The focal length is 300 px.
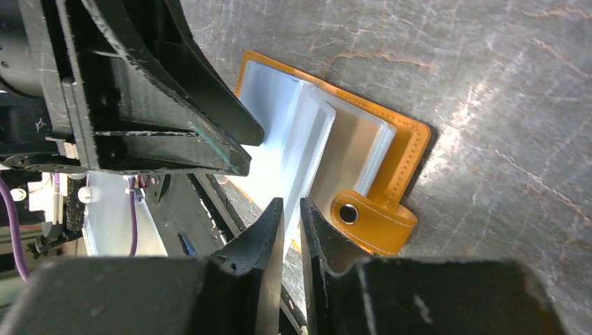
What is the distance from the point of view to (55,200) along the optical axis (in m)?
1.141

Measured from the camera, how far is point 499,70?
119 mm

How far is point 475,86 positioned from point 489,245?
66 mm

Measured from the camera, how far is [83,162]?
156 millimetres

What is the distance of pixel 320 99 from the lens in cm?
17.4

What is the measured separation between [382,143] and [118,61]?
0.133m

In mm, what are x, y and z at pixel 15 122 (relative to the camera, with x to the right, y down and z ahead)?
(-284, -47, 304)

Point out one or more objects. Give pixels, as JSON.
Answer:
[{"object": "clear sleeve", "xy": [308, 126]}]

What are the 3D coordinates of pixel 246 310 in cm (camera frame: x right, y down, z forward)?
(-0.8, 2.4, 5.0)

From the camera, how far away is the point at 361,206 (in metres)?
0.141

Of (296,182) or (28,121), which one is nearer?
(296,182)

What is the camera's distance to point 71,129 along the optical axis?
15.4cm

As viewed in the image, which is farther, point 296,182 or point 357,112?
point 296,182

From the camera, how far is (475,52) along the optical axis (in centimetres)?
12.4

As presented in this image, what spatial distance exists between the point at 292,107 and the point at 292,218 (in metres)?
0.070

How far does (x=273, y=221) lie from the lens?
4.19 inches

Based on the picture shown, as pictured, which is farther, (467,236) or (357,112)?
(357,112)

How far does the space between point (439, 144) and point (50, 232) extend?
6.095ft
